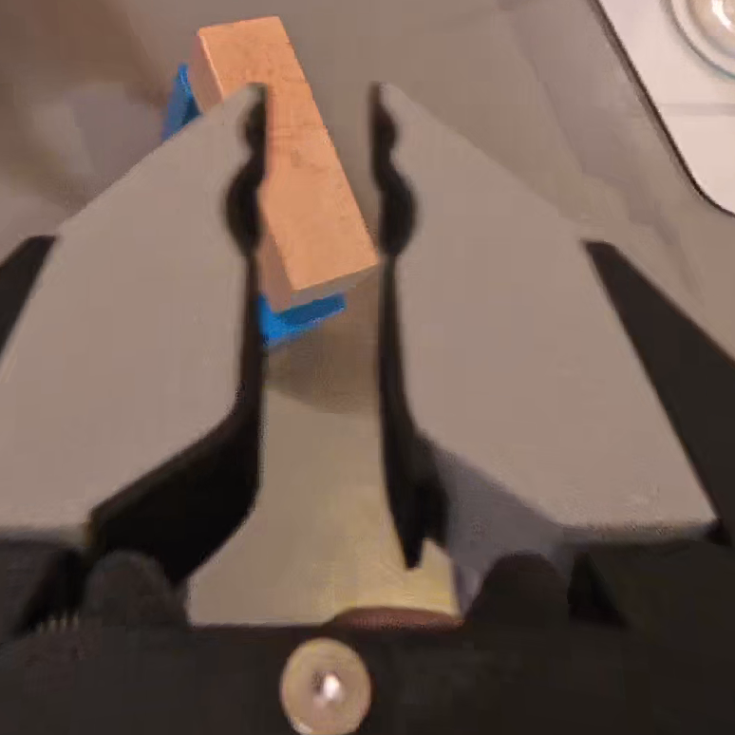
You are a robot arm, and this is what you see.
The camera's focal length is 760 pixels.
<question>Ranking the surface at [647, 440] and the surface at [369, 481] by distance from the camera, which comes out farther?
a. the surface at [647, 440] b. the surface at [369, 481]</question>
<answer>b. the surface at [369, 481]</answer>
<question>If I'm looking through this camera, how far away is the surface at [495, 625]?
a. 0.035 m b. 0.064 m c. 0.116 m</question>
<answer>b. 0.064 m</answer>
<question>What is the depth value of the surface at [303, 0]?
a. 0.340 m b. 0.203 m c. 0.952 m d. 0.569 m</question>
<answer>a. 0.340 m</answer>
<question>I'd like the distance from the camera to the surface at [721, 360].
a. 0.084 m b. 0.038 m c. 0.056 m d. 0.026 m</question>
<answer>a. 0.084 m</answer>
